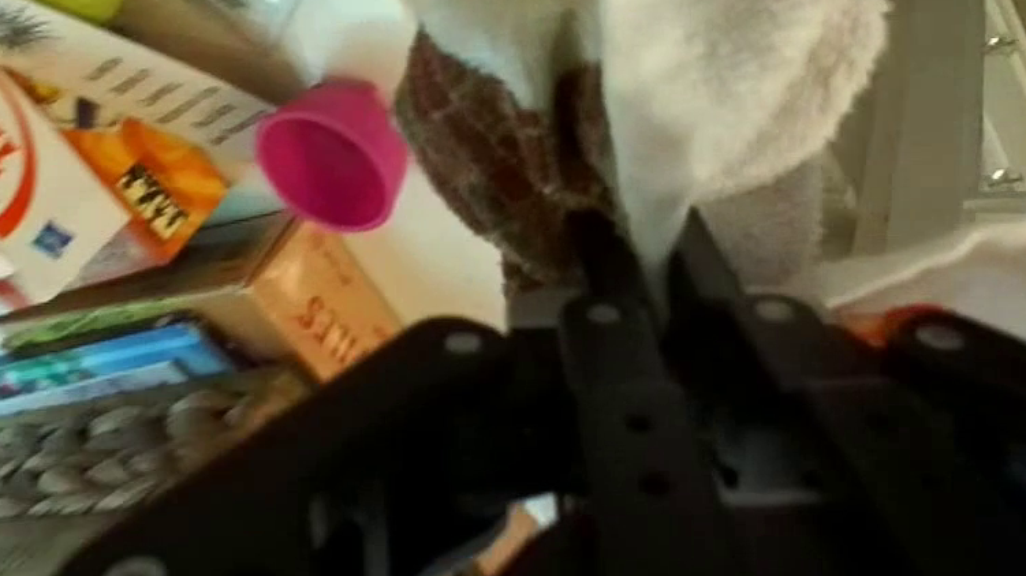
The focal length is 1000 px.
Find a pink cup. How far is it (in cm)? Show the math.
Pixel: (332, 150)
Edge pixels: (300, 97), (377, 226)
Apparent size = √((377 - 300)² + (226 - 97)²) = 150 px
Actual size ≈ 5.9 cm
Distance = focal length × actual size / apparent size = 1000 × 5.9 / 150 = 39.3 cm
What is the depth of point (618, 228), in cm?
15.2
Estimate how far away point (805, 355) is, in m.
0.118
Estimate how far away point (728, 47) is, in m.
0.137
